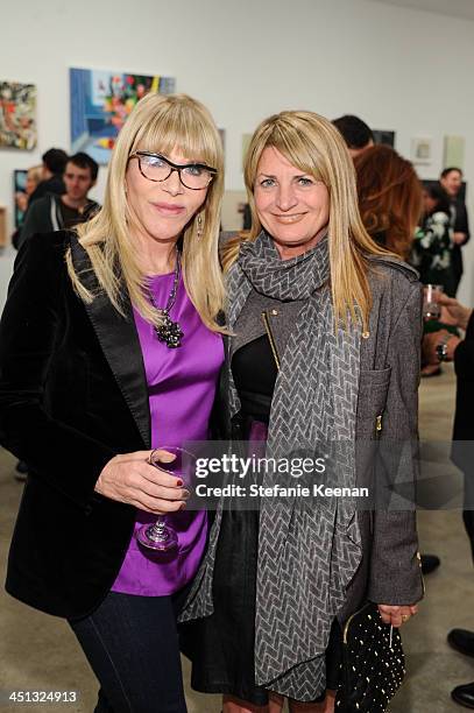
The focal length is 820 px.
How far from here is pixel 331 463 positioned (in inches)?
74.0

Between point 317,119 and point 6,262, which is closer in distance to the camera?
point 317,119

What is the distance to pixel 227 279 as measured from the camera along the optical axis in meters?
2.04

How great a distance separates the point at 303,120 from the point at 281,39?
7177 millimetres

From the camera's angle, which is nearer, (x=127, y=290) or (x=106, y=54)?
(x=127, y=290)

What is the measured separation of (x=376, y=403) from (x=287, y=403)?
204mm

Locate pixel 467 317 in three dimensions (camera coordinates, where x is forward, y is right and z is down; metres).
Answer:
(3.37, 0.94, -0.16)

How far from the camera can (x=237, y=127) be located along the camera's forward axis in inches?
332

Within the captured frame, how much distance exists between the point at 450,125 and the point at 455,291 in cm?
230

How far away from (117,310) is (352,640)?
929 mm

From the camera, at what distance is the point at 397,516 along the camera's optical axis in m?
1.92

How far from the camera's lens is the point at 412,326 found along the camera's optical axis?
1893 mm

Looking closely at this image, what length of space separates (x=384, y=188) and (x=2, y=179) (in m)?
4.63

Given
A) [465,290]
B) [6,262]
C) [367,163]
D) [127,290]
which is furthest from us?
[465,290]

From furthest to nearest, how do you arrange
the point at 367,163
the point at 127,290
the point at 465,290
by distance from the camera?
1. the point at 465,290
2. the point at 367,163
3. the point at 127,290

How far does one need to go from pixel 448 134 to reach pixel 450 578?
7312mm

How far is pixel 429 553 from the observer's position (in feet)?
14.3

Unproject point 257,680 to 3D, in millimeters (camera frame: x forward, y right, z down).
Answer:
(1969, 50, 774)

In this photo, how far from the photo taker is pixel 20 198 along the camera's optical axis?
728 cm

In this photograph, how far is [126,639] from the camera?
5.75ft

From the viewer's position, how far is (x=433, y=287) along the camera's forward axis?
3105mm

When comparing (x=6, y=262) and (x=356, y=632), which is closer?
(x=356, y=632)

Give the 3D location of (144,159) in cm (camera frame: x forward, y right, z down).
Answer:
(175, -20, -42)
